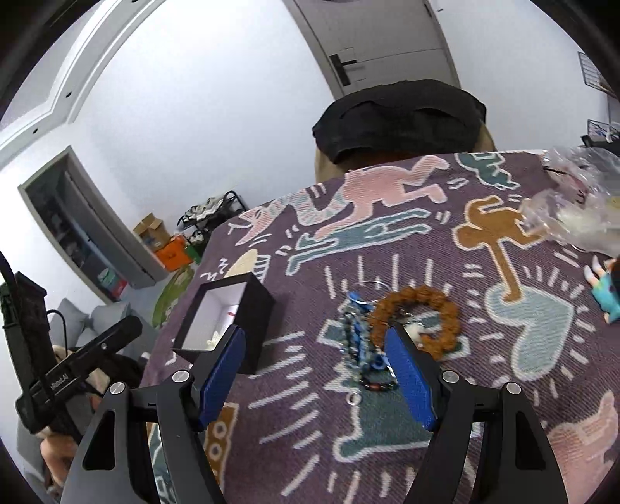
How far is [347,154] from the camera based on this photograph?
0.575 metres

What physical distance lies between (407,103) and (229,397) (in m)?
0.720

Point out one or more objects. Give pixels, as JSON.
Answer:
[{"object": "blue bead strand", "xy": [359, 341]}, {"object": "brown bead bracelet", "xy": [417, 320]}]

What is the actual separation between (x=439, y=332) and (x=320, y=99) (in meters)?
1.613

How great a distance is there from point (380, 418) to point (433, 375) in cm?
13.6

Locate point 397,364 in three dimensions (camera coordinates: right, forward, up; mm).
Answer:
(36, 94, -42)

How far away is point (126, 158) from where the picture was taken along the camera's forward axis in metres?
1.623

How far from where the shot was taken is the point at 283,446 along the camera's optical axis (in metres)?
0.183

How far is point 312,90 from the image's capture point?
126.4 cm

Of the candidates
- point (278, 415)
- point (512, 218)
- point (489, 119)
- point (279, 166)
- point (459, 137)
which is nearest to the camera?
point (278, 415)

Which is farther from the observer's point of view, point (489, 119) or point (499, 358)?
point (489, 119)

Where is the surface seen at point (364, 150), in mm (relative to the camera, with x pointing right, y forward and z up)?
(131, 562, 304)

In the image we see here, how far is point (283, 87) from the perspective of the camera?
4.135 ft

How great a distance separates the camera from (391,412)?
173 mm

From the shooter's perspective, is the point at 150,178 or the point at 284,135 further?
the point at 150,178

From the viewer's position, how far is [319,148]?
1.958ft

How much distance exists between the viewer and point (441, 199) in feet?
1.104

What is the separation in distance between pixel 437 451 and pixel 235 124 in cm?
189.5
